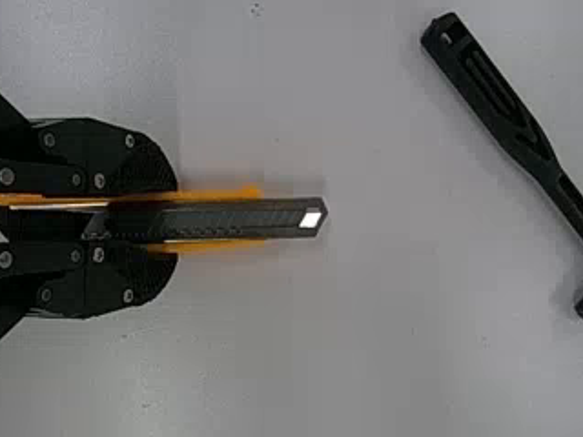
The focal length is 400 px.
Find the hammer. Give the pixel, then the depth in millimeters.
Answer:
[543, 164], 203 millimeters

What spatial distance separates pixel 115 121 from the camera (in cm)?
18.7

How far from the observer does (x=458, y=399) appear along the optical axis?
0.22 meters

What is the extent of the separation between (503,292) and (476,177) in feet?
0.22

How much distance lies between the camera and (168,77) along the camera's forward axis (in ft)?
0.62

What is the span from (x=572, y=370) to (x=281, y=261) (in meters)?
0.19

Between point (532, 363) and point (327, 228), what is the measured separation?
0.15 meters

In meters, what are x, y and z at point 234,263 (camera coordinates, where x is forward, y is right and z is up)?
(0.200, -0.029, -0.022)

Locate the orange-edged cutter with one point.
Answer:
(215, 219)

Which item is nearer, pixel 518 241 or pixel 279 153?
pixel 279 153

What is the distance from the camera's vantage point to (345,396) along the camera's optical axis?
214 millimetres

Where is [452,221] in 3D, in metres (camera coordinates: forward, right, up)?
(0.215, 0.089, -0.001)

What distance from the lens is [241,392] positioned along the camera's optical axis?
0.673ft

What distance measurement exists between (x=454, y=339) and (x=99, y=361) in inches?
7.39

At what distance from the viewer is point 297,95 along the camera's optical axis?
19.8 cm

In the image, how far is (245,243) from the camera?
0.654 ft

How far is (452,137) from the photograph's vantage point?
21.2cm

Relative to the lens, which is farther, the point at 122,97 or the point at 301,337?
the point at 301,337
